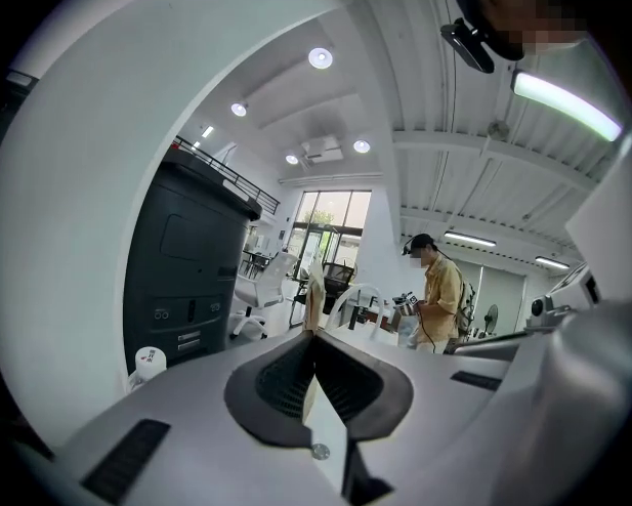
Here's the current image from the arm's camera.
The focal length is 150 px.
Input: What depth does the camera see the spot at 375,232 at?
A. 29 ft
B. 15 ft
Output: B. 15 ft
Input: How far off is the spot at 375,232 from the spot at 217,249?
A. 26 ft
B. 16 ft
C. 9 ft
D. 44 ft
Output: B. 16 ft
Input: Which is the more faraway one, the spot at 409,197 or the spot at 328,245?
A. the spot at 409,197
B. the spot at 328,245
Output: B. the spot at 328,245
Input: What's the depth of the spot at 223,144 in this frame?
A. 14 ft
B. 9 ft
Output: A. 14 ft
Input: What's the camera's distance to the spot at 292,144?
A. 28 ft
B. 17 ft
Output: B. 17 ft
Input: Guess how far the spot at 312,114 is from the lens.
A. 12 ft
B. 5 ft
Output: A. 12 ft
